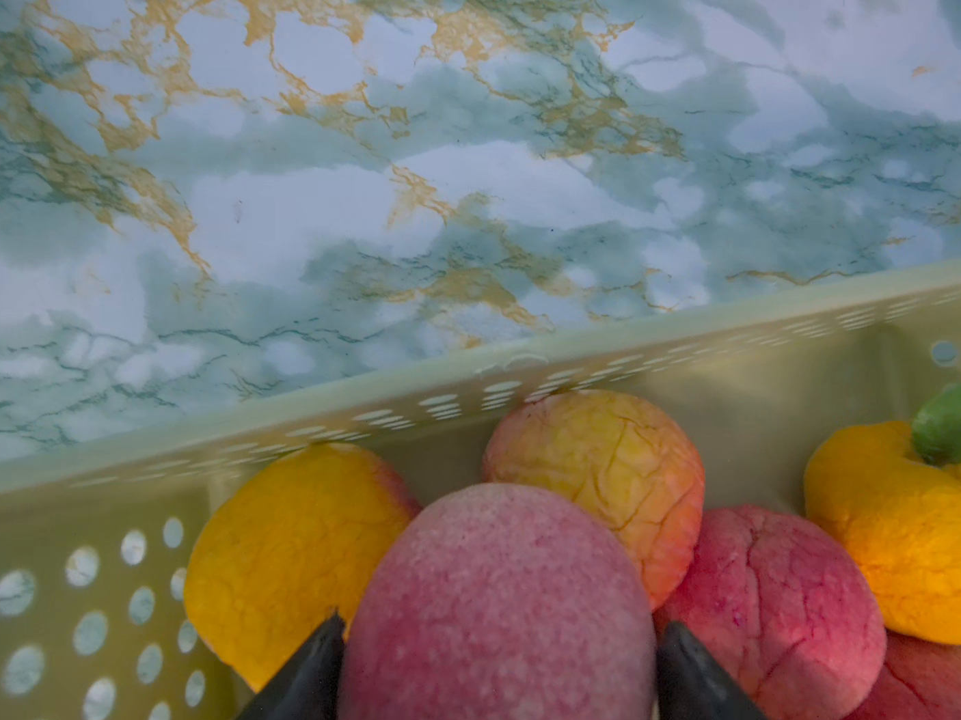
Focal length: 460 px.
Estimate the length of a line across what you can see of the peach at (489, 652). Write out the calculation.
Real span: about 5.4 cm
Edges: (346, 652), (654, 652)
Span in pixels = 654 - 346 = 308 px
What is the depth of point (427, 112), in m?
0.183
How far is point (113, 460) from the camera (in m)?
0.090
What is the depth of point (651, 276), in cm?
18.4
